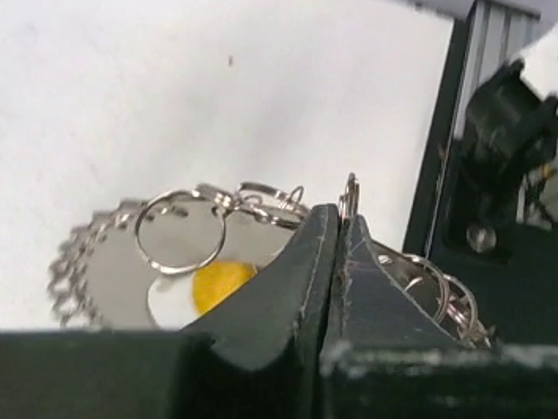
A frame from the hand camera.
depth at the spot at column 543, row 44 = 48.9 centimetres.
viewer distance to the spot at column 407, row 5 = 78.4 centimetres.
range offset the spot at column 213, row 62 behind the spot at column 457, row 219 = 9.1 centimetres.
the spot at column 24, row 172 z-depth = 60.2 centimetres.
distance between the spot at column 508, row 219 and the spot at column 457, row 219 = 5.4 centimetres.
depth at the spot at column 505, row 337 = 55.1 centimetres.
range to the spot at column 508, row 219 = 61.0 centimetres.
